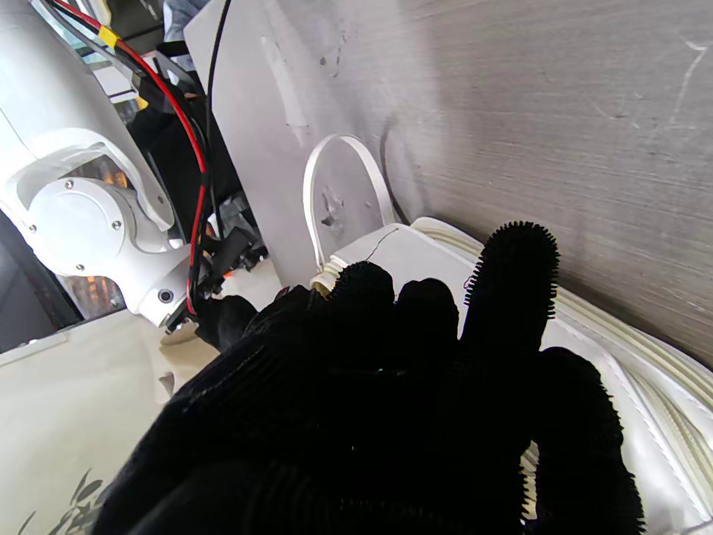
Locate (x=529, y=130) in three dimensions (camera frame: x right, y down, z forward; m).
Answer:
(0.081, -0.064, 0.196)

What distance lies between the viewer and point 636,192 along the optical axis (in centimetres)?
16.4

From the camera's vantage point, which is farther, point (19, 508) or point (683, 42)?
point (19, 508)

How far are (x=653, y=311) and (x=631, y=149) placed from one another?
0.07m

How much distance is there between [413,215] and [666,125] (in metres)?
0.19

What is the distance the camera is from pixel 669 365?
0.17 meters

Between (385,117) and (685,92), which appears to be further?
(385,117)

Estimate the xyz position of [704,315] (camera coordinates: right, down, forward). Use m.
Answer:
(0.133, 0.018, 0.159)

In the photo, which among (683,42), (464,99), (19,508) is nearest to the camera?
(683,42)

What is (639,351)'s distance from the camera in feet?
0.58

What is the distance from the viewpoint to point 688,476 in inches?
6.18

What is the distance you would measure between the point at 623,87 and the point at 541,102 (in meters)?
0.04

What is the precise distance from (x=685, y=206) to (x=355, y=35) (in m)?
0.23

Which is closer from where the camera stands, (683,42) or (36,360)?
(683,42)

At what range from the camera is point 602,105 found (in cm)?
16.2

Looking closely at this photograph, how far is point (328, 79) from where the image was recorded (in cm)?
34.5

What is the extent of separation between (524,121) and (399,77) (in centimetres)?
9.9

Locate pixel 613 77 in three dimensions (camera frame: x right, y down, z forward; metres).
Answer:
(0.094, -0.069, 0.154)

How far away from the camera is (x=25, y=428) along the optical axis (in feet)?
2.46

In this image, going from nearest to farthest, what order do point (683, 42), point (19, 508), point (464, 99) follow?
1. point (683, 42)
2. point (464, 99)
3. point (19, 508)

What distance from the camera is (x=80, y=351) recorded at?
2.830 ft

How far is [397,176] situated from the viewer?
12.52 inches

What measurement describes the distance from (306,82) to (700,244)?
32.8 cm
